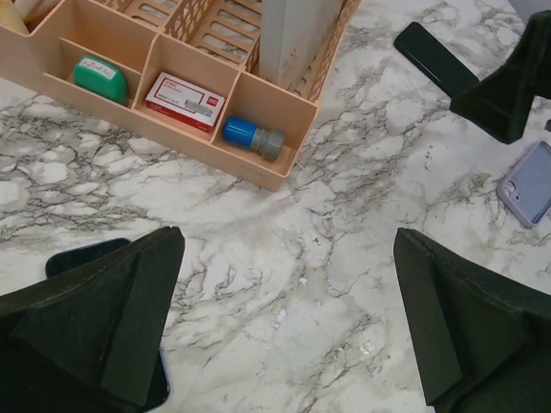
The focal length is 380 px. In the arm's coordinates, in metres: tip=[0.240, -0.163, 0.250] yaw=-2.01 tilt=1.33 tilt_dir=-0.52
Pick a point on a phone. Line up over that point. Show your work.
Phone: pixel (64, 261)
Where the gripper would land: (218, 312)
Error right in the image ≈ -0.134 m
Error up in the image ≈ 0.034 m
Image right, in the arm's axes = (cos(yaw), sin(yaw)) = (cos(-2.01), sin(-2.01)) = (-0.425, -0.905)
Image up, in the arm's axes = (-sin(yaw), cos(yaw)) = (0.905, -0.425)
Move = error right * image right + error up * image up = -0.134 * (-0.425, -0.905) + 0.034 * (0.905, -0.425) = (0.088, 0.107) m
Target = tip + move = (0.240, -0.163) + (0.088, 0.107) = (0.328, -0.056) m
Length of the move = sqrt(0.088^2 + 0.107^2) = 0.139 m
Already lined up (within 0.02 m)? 0.139 >= 0.02, so no
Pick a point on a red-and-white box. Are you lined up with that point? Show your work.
Red-and-white box: pixel (176, 98)
Where the gripper would land: (218, 312)
Error right in the image ≈ -0.065 m
Error up in the image ≈ 0.195 m
Image right, in the arm's axes = (cos(yaw), sin(yaw)) = (cos(-2.01), sin(-2.01)) = (-0.425, -0.905)
Image up, in the arm's axes = (-sin(yaw), cos(yaw)) = (0.905, -0.425)
Move = error right * image right + error up * image up = -0.065 * (-0.425, -0.905) + 0.195 * (0.905, -0.425) = (0.204, -0.024) m
Target = tip + move = (0.240, -0.163) + (0.204, -0.024) = (0.444, -0.187) m
Length of the move = sqrt(0.204^2 + (-0.024)^2) = 0.205 m
Lined up (within 0.02 m)? 0.205 >= 0.02, so no
